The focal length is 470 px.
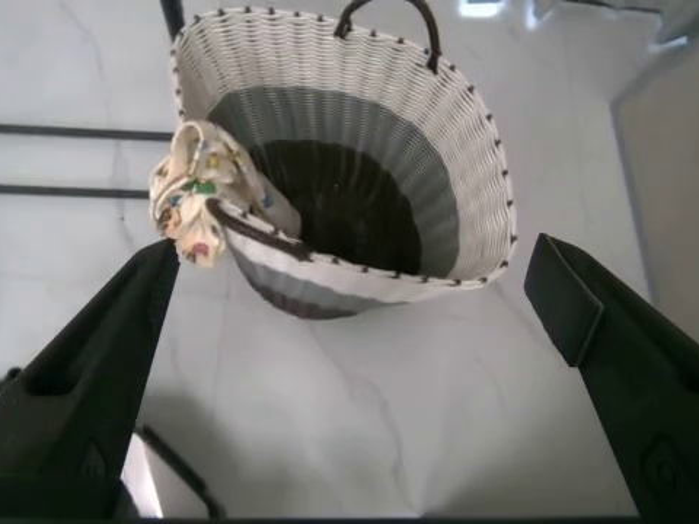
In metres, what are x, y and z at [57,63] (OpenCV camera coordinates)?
(-0.682, -0.465, 1.050)

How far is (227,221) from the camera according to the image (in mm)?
514

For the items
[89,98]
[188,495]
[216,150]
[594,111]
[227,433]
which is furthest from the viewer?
[594,111]

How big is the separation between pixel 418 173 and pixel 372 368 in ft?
1.334

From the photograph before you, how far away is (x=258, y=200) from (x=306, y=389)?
1.548ft

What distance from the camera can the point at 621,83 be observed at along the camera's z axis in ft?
4.315

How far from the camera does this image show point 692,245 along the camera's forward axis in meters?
1.055

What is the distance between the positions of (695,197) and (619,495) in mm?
650

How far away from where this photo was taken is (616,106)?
128.1 cm

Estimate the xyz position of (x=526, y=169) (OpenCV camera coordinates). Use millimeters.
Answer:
(431, -227, 1185)

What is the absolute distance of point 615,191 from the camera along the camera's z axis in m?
1.218

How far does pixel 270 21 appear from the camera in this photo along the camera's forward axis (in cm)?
64.7

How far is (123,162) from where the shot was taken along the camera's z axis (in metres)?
1.008

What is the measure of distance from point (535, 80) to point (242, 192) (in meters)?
1.011

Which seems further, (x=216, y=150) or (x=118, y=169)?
(x=118, y=169)

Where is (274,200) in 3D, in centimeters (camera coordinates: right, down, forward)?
(-11.2, -9.1, 69.2)

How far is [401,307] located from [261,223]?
21.12 inches

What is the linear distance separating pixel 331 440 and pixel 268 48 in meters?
0.709

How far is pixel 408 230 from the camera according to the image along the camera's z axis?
0.901 metres

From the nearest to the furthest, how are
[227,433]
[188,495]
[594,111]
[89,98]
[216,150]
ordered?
[216,150], [188,495], [227,433], [89,98], [594,111]

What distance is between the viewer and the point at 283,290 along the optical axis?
0.781 meters

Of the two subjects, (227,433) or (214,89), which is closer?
(214,89)

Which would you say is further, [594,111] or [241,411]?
[594,111]
